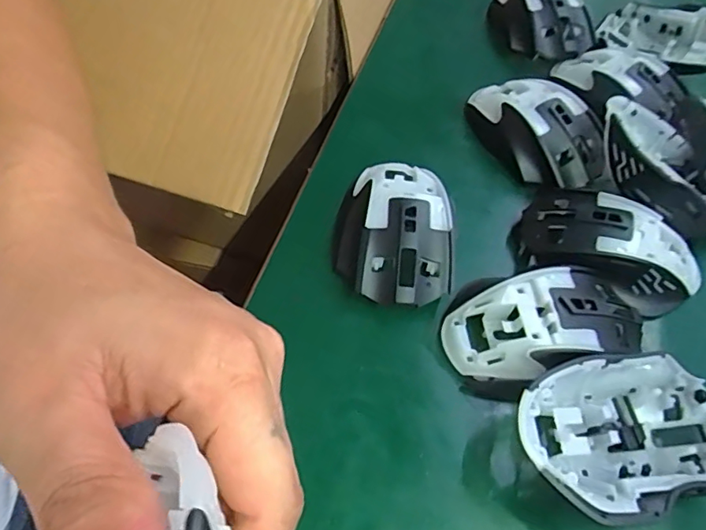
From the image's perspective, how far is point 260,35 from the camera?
0.387 metres

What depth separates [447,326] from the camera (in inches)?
12.58

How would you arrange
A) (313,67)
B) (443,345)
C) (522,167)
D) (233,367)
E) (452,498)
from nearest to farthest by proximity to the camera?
1. (233,367)
2. (452,498)
3. (443,345)
4. (522,167)
5. (313,67)

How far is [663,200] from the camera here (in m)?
0.353

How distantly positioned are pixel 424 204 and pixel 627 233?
123 millimetres

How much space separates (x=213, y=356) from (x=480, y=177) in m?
0.290

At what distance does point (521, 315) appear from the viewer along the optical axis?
11.90 inches

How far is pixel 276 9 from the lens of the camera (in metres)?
0.386

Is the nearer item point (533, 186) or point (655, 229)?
point (655, 229)

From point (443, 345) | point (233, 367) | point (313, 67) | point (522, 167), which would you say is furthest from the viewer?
point (313, 67)

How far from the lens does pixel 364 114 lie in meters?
0.443

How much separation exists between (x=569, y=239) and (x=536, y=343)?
8.4 cm

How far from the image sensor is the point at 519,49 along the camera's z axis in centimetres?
46.7

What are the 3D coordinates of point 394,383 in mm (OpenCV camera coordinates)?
(23, 67, 303)

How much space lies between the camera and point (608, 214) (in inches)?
13.16

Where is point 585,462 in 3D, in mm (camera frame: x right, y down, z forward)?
(120, 102, 279)

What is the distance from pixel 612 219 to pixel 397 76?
0.224 meters

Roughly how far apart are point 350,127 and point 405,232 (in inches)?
6.09

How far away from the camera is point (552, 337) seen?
0.958 feet

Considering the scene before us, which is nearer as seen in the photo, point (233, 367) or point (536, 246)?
point (233, 367)

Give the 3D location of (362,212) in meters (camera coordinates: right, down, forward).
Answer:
(0.006, -0.033, 0.339)

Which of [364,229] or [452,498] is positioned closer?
[452,498]

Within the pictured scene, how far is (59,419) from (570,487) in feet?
0.702
